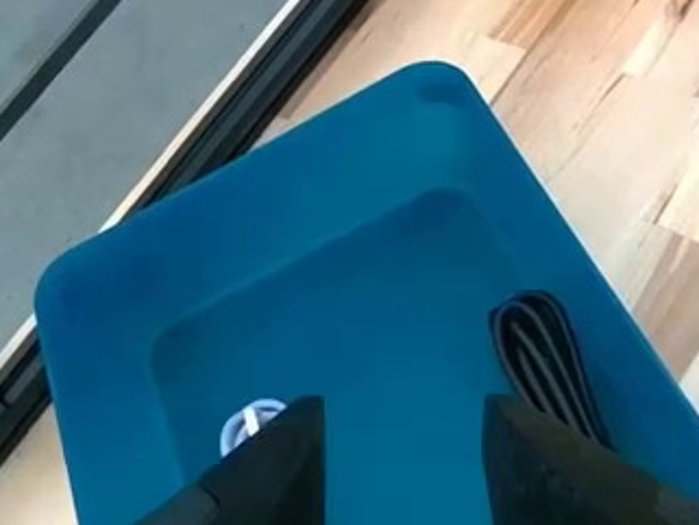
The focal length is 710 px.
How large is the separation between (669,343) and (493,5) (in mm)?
191

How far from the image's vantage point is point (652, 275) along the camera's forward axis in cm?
27.4

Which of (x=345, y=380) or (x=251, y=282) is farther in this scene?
(x=251, y=282)

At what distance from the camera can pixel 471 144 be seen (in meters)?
0.29

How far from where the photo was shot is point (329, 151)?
0.28 m

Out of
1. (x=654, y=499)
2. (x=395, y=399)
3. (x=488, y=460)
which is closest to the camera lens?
(x=654, y=499)

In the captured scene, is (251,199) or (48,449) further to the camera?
(48,449)

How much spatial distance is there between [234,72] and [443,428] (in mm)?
210

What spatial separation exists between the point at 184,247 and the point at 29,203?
1453 millimetres

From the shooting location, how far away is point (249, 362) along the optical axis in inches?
12.08

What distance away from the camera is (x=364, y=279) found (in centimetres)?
31.0

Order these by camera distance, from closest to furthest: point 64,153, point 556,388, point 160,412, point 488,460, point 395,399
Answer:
point 488,460, point 556,388, point 395,399, point 160,412, point 64,153

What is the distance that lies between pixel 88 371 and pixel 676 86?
10.76 inches

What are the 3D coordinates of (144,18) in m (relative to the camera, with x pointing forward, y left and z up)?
(1.760, 0.502, 0.596)

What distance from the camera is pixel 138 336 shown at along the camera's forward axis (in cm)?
31.7

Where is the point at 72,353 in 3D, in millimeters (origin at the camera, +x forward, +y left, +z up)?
(270, 107, -36)

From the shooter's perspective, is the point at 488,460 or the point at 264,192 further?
the point at 264,192

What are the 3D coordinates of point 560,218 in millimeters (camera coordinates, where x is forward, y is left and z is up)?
(220, -65, 13)

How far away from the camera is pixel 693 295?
0.27 meters

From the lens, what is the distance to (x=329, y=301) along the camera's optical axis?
0.31 m

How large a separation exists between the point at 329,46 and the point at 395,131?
111 mm

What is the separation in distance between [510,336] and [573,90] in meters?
0.13

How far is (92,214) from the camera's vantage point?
1.51 meters
